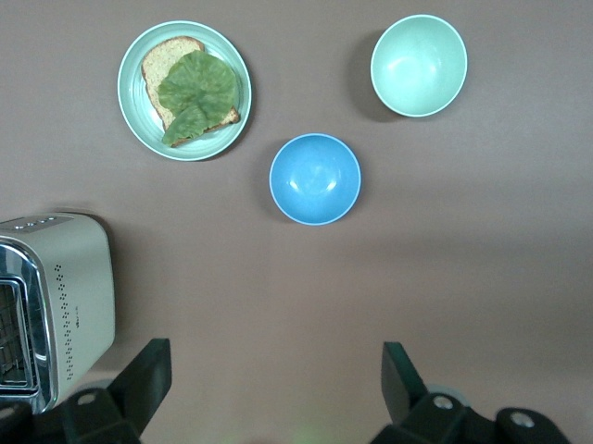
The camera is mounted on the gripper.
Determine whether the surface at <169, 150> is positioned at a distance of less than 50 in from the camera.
Yes.

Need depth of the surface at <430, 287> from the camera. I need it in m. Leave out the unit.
0.621

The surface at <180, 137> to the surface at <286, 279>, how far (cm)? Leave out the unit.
28.6

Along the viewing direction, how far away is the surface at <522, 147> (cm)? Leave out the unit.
57.4

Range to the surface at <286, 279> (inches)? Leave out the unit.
24.3

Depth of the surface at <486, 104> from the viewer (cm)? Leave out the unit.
56.0

